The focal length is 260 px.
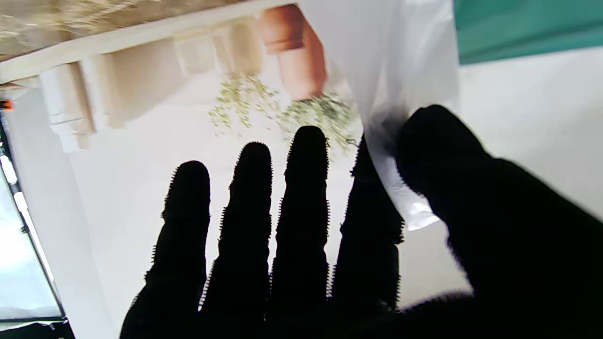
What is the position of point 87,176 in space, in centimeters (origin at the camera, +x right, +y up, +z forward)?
(-47.9, -1.9, 59.7)

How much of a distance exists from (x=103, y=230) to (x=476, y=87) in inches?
34.10

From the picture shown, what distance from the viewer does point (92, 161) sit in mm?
586

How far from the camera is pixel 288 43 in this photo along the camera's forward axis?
0.462 metres

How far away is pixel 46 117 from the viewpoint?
58.8 cm

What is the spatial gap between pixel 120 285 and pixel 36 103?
1.565 feet

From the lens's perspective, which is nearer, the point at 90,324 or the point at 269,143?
the point at 269,143

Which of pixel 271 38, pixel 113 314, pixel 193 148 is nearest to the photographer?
pixel 271 38

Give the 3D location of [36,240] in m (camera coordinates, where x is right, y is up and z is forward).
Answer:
(-0.671, -0.189, 0.660)

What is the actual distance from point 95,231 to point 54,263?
0.172 meters

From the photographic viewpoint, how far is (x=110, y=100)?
55.2 centimetres

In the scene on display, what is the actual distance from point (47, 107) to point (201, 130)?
15.06 inches

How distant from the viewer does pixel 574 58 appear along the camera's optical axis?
17.54 inches

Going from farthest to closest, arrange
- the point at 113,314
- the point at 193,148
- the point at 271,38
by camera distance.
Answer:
1. the point at 113,314
2. the point at 193,148
3. the point at 271,38

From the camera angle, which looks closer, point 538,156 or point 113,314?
point 538,156

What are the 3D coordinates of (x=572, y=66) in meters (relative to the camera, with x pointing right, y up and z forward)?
(0.499, 0.181, 0.448)

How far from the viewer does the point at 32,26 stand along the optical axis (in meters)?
0.360

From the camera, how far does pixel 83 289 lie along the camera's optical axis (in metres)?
0.668

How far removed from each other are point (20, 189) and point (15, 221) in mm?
97

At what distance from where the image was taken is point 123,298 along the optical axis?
65.4cm

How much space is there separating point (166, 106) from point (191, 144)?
90 mm

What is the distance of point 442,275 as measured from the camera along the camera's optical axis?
0.541m
